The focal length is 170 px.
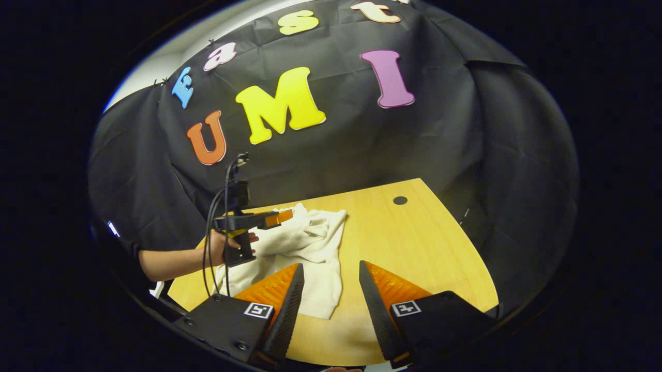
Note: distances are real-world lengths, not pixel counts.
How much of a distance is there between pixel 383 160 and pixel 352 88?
0.364 m

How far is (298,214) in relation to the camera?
0.667 meters

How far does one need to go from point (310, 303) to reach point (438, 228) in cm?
41.8

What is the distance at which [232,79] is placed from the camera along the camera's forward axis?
0.498 meters

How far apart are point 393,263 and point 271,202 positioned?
675 mm

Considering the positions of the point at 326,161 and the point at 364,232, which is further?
the point at 326,161

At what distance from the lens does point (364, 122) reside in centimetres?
59.0

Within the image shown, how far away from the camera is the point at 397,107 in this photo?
1.763 feet

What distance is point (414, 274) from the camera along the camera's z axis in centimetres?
30.4

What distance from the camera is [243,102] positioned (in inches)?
22.05

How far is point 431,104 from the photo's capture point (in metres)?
0.502

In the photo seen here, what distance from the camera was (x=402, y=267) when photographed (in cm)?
33.3

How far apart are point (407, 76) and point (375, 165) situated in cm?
46.8

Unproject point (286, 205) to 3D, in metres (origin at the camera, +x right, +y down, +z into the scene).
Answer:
(-0.220, 0.086, 0.781)

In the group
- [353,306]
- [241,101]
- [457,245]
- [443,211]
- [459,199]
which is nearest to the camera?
[353,306]

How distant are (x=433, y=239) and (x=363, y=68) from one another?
71.1cm

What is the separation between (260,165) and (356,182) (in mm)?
451

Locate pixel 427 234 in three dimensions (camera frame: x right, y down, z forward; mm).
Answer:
(272, 144, 400)

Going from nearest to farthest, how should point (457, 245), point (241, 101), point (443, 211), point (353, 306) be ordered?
point (353, 306) < point (457, 245) < point (443, 211) < point (241, 101)

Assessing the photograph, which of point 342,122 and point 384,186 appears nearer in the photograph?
point 342,122

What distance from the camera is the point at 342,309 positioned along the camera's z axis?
0.269 metres

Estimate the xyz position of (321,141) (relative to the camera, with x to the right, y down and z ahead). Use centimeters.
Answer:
(-4.1, -22.5, 64.4)

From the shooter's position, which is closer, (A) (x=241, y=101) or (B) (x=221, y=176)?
(A) (x=241, y=101)
